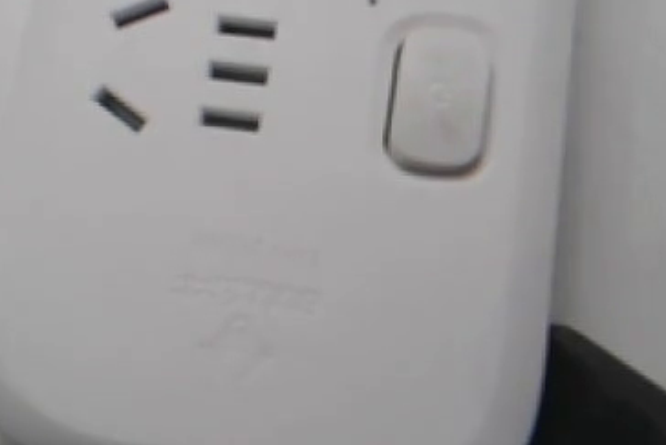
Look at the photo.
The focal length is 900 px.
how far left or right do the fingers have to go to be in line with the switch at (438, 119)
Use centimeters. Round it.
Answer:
Around 2 cm right.
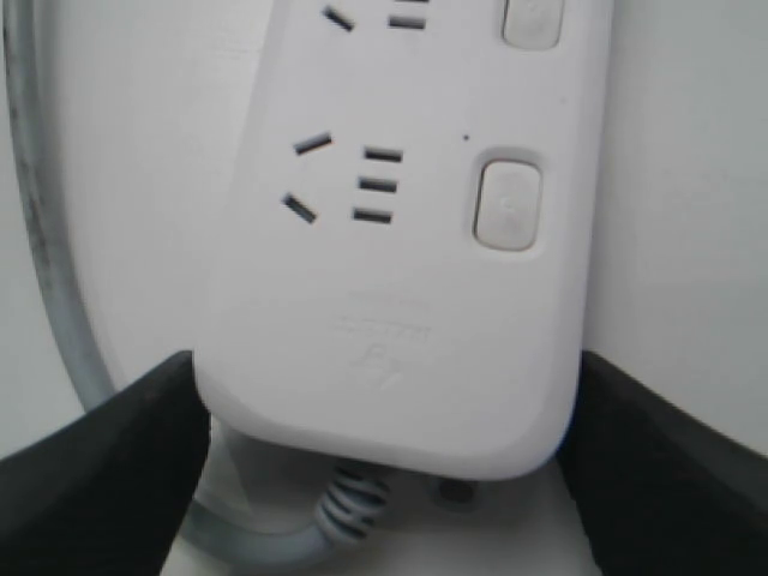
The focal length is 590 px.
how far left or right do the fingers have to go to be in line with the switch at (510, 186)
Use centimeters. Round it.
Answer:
Around 2 cm right.
